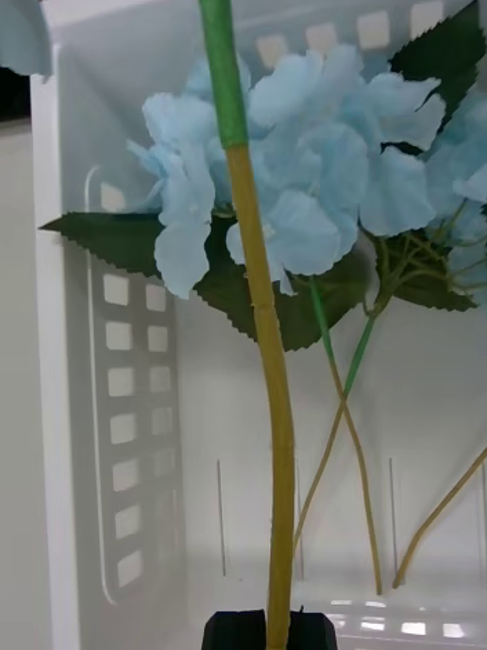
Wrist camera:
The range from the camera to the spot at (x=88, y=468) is 26 cm.
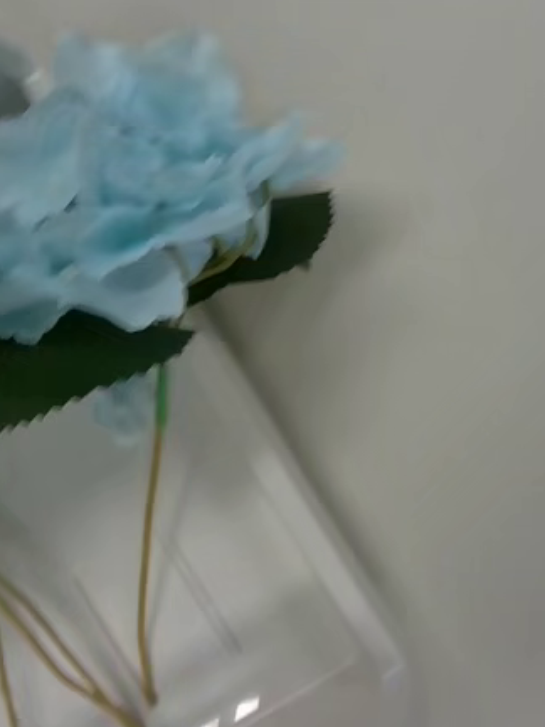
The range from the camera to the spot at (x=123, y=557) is 32 cm.
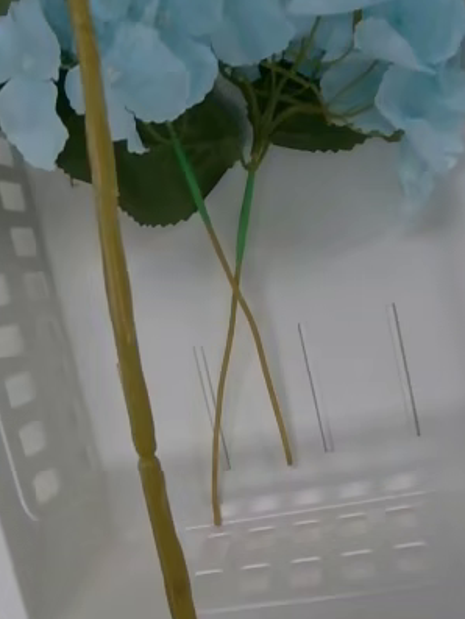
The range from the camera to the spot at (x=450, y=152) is 27 cm.
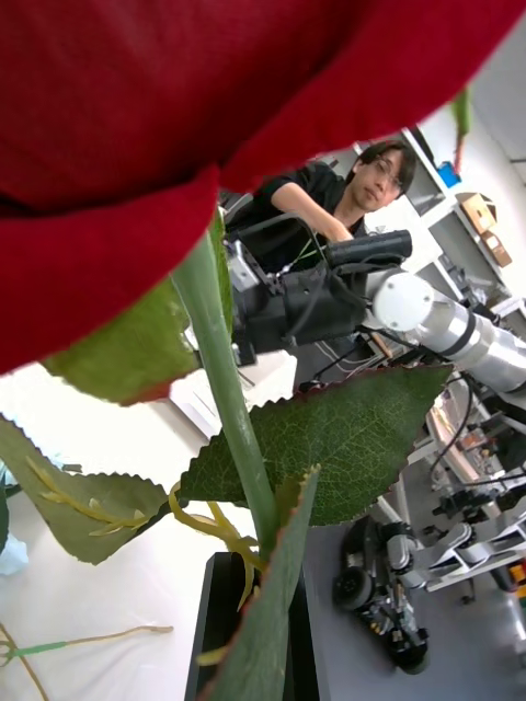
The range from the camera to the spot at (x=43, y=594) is 38 cm.
